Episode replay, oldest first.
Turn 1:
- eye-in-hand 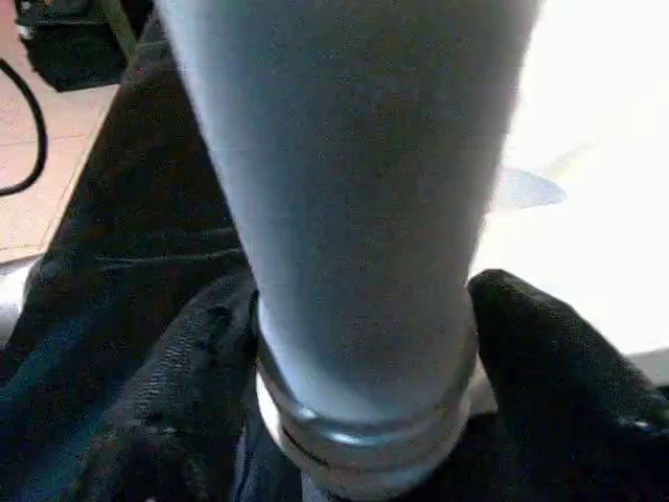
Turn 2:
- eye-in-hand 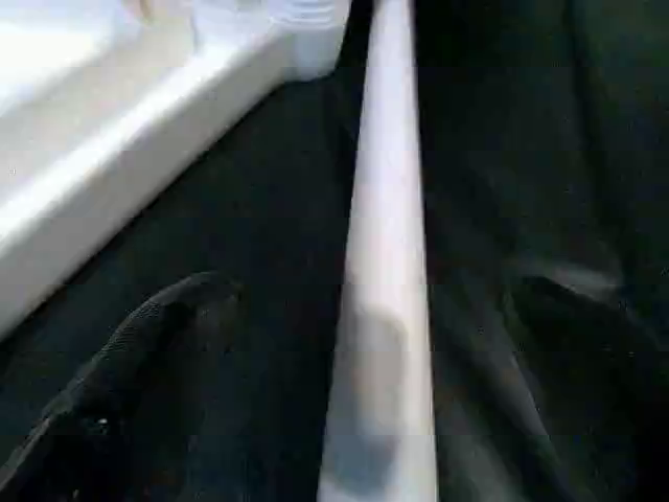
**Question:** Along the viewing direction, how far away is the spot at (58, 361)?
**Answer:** ~172 millimeters

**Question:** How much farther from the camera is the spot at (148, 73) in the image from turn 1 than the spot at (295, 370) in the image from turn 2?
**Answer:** 97 millimeters

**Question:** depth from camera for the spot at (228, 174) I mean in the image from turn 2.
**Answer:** ~232 millimeters

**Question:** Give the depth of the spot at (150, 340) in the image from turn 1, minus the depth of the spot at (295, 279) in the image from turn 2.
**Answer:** -47 millimeters

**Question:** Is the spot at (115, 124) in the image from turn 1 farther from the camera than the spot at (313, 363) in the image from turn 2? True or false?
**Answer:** true

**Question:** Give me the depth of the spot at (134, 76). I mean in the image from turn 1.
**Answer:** ~278 millimeters

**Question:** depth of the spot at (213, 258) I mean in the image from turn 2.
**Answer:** ~206 millimeters

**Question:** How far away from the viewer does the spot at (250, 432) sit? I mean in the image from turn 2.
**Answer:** ~168 millimeters

